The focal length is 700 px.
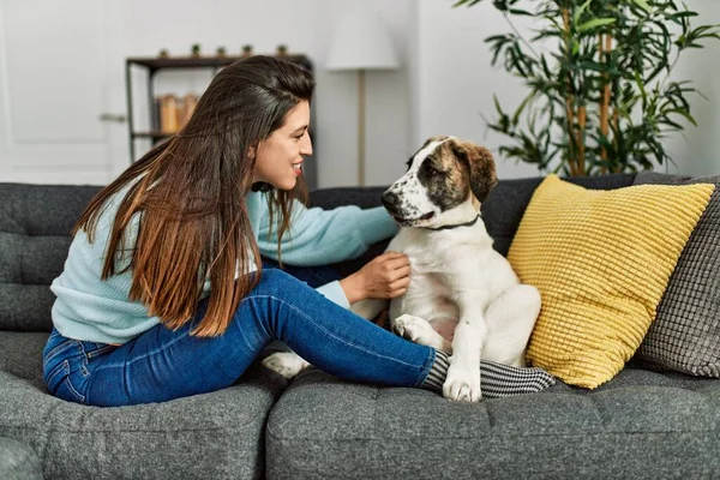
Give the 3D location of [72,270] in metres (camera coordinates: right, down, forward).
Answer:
(-0.70, 0.07, 1.71)

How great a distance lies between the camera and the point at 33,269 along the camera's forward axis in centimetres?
226

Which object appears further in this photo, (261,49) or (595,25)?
(261,49)

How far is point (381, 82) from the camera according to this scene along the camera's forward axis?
4977 millimetres

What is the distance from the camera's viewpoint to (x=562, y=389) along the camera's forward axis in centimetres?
168

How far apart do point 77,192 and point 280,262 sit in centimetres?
83

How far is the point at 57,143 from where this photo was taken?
5125 millimetres

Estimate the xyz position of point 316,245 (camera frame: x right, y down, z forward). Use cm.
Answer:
(-14, 2, 219)

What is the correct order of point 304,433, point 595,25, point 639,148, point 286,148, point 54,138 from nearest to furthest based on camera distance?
1. point 304,433
2. point 286,148
3. point 595,25
4. point 639,148
5. point 54,138

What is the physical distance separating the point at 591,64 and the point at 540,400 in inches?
58.6

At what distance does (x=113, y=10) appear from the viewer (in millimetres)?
5035

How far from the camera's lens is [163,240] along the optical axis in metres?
1.57

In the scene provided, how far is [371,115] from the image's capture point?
5055mm

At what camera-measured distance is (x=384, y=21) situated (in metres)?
4.82

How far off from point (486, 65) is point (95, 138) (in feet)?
9.60

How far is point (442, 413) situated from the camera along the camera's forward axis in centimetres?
145

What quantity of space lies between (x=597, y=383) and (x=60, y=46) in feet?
15.2

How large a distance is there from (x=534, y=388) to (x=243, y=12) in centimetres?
414

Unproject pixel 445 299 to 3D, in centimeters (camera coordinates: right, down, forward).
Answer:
(24, 17, 200)

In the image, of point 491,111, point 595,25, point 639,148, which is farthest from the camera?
point 491,111

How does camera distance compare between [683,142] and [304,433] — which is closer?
[304,433]

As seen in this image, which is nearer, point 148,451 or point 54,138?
point 148,451

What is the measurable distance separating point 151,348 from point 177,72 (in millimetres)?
3936
